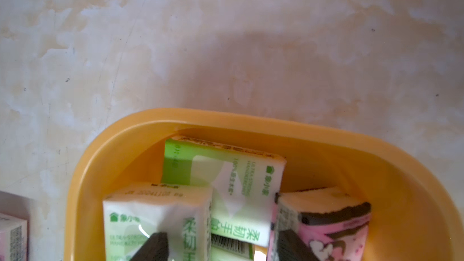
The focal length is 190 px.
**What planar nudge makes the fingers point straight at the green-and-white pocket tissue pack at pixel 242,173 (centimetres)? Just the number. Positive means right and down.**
[+1.2, -2.3]

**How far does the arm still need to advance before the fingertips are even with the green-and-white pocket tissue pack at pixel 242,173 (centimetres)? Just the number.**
2.6

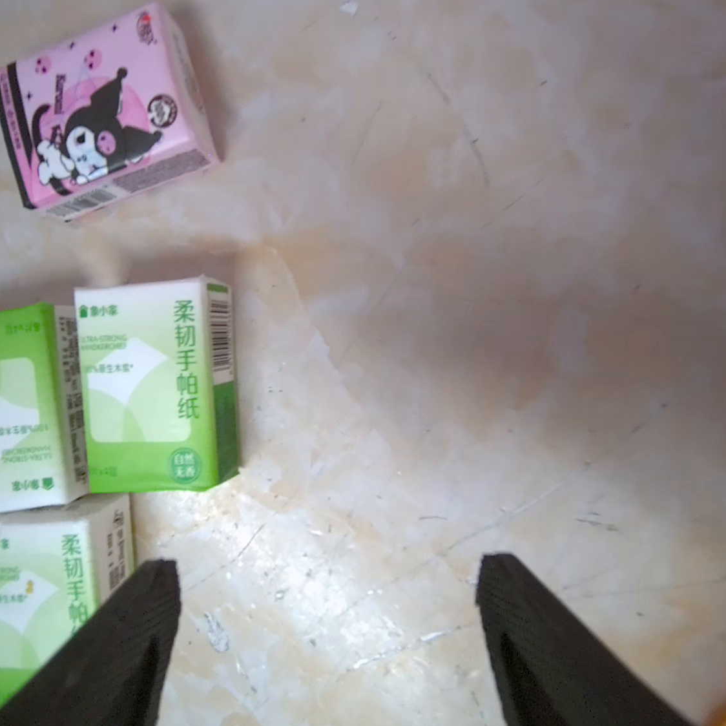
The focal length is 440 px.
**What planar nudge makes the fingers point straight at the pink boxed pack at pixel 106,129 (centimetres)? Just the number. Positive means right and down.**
[-8.2, -8.3]

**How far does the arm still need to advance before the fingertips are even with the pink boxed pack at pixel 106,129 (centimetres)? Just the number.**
11.6

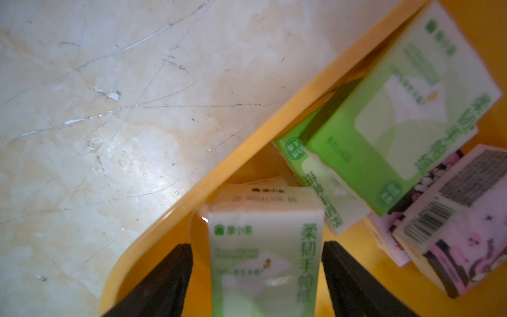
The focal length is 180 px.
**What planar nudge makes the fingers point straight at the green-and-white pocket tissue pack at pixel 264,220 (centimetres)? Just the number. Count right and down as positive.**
[+0.4, -3.0]

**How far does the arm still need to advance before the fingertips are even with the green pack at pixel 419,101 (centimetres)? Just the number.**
1.7

